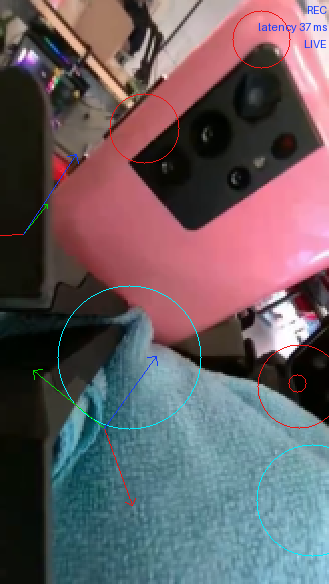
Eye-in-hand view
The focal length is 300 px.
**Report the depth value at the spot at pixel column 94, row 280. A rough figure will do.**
77mm

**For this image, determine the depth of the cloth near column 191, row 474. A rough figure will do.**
80mm

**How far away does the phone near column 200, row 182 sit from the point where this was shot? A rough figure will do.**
71mm

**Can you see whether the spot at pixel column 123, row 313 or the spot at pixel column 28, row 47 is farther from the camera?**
the spot at pixel column 28, row 47

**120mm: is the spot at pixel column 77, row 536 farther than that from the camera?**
no

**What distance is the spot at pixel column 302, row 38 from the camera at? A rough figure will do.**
57mm

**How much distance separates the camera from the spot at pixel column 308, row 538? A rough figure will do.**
77mm

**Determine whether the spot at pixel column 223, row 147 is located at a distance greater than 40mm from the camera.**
yes

